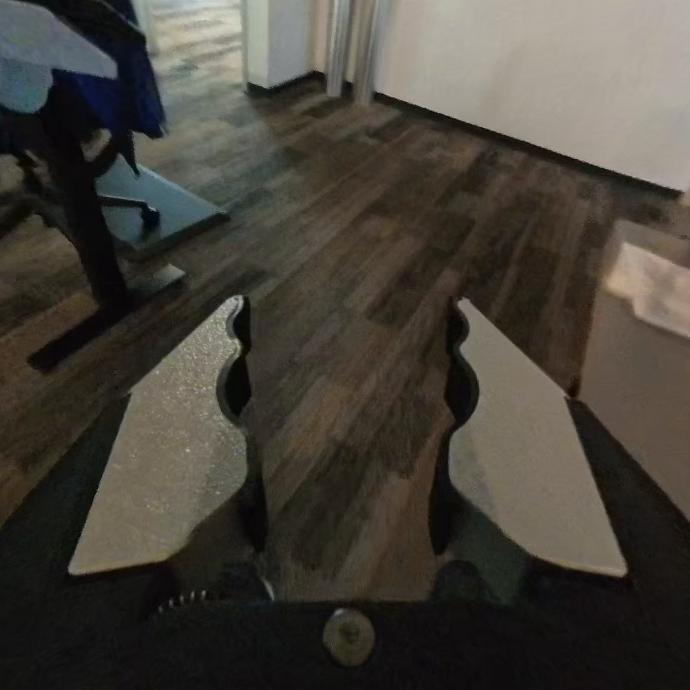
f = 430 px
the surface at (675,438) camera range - 0.5 m
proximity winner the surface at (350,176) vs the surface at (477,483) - the surface at (477,483)
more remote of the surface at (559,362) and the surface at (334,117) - the surface at (334,117)
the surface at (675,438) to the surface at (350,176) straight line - 2.2 m
